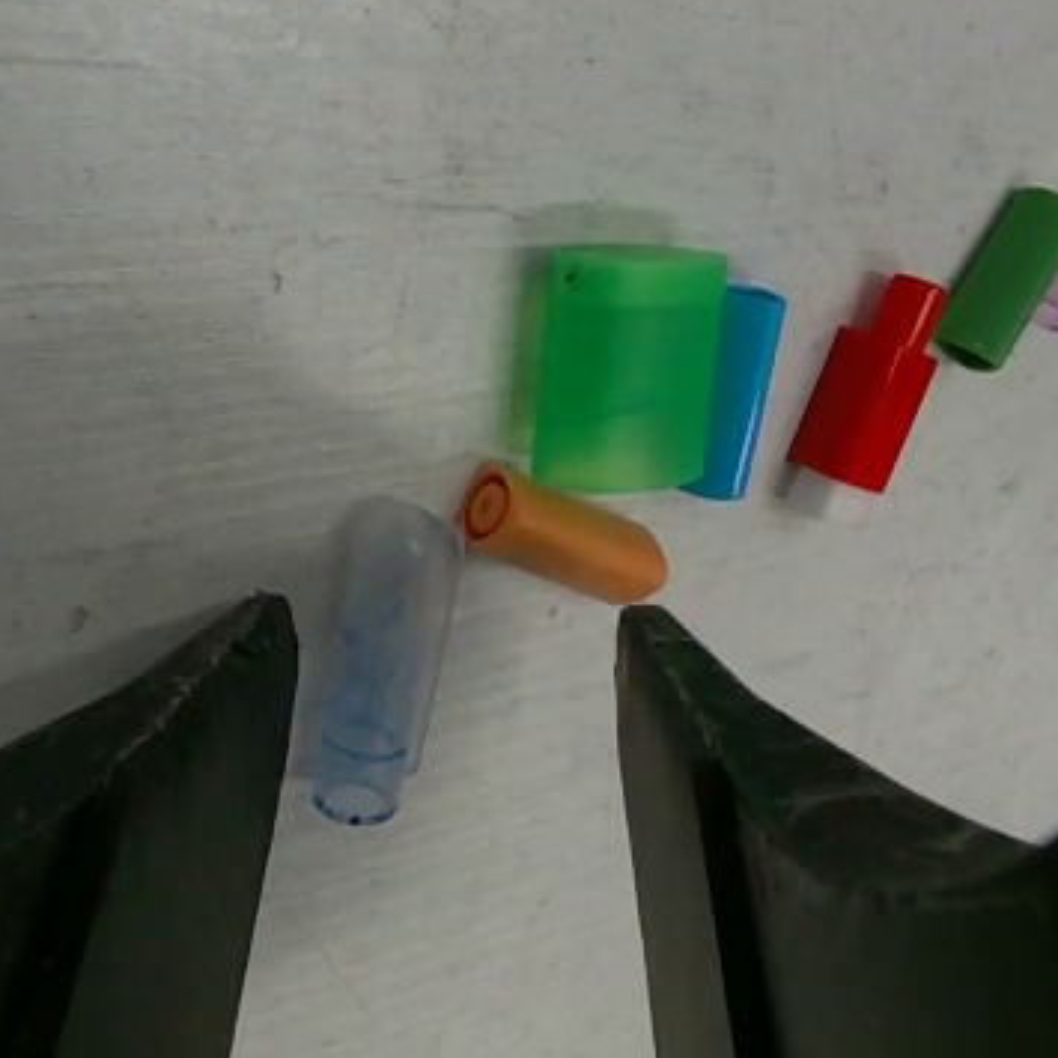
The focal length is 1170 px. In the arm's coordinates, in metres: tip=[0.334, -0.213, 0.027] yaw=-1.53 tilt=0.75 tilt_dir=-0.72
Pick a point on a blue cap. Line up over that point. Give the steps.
Blue cap: pixel (755, 308)
Spot straight below the gripper: (416, 603)
Offset right in the picture ≈ 0.051 m
Offset up in the picture ≈ 0.035 m
Picture right, in the arm's axes = (cos(yaw), sin(yaw)) = (cos(-1.53), sin(-1.53)) = (0.041, -0.999)
Picture up, in the arm's axes = (-sin(yaw), cos(yaw)) = (0.999, 0.041)
Move = offset right · picture right + offset up · picture up = 0.051 · (0.041, -0.999) + 0.035 · (0.999, 0.041) = (0.037, -0.050) m
Target = tip + move = (0.334, -0.213) + (0.037, -0.050) = (0.371, -0.263) m
Distance to move = √(0.037² + (-0.050)²) = 0.062 m
Already lined up (within 0.02 m)? 0.062 ≥ 0.02, so no
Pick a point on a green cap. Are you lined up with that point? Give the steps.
Green cap: pixel (636, 314)
Spot straight below the gripper: (416, 603)
Offset right in the picture ≈ 0.027 m
Offset up in the picture ≈ 0.038 m
Picture right, in the arm's axes = (cos(yaw), sin(yaw)) = (cos(-1.53), sin(-1.53)) = (0.041, -0.999)
Picture up, in the arm's axes = (-sin(yaw), cos(yaw)) = (0.999, 0.041)
Move = offset right · picture right + offset up · picture up = 0.027 · (0.041, -0.999) + 0.038 · (0.999, 0.041) = (0.039, -0.025) m
Target = tip + move = (0.334, -0.213) + (0.039, -0.025) = (0.373, -0.238) m
Distance to move = √(0.039² + (-0.025)²) = 0.046 m
Lined up (within 0.02 m)? 0.046 ≥ 0.02, so no
